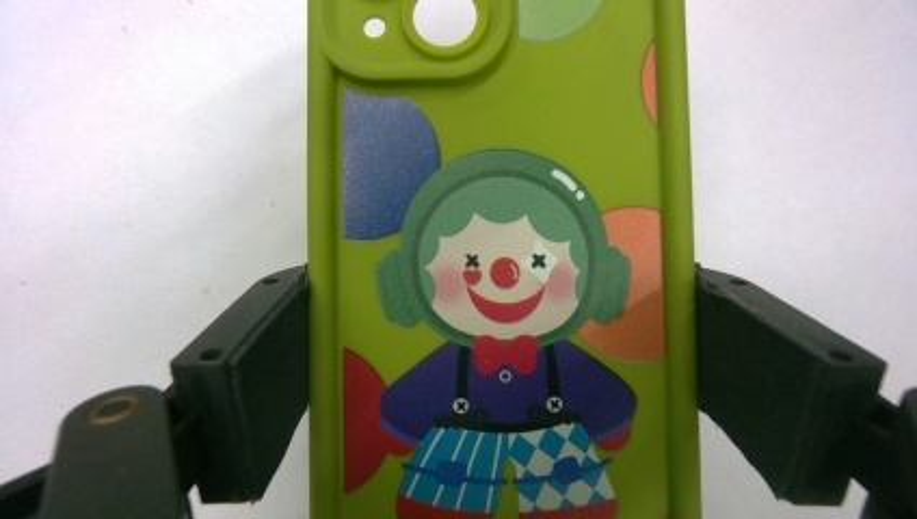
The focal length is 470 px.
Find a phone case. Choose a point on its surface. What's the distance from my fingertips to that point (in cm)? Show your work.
Where the fingertips would meet: at (498, 290), depth: about 11.4 cm
Phone case: at (500, 262), depth: about 8.3 cm
Ahead = object depth - fingertip depth = 8.3 - 11.4 = -3.1 cm
Right of the fingertips: about -0.2 cm
Down from the fingertips: about -0.7 cm
Distance = sqrt(ahead^2 + right^2 + down^2) = sqrt((-3.1)^2 + (-0.2)^2 + (-0.7)^2) = 3.2 cm
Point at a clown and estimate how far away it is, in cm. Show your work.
Pixel: (511, 407)
Opposite edges: (503, 152), (509, 487)
Size in the image = sqrt((509 - 503)^2 + (487 - 152)^2) = 335 px
Physical size: about 5.9 cm
Depth = focal length * physical size / size in the image = 470 * 5.9 / 335 = 8.3 cm
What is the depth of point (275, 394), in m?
0.072
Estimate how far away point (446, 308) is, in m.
0.083
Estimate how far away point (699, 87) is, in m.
0.174
